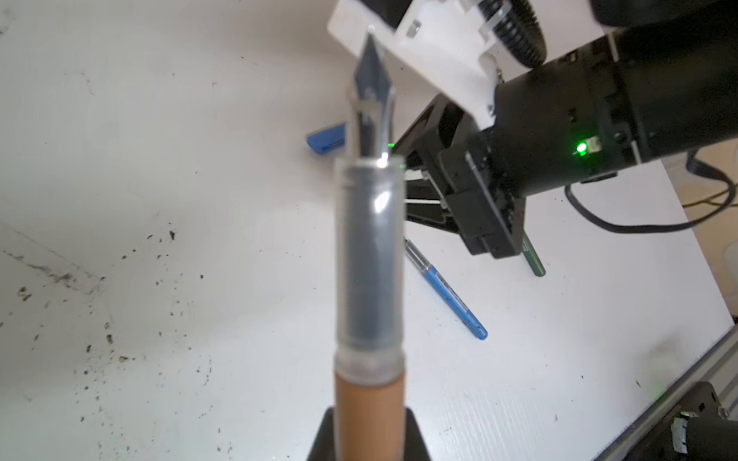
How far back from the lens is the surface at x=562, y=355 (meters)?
about 0.378 m

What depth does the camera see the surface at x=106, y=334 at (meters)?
about 0.218 m

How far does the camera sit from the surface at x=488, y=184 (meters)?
about 0.168 m

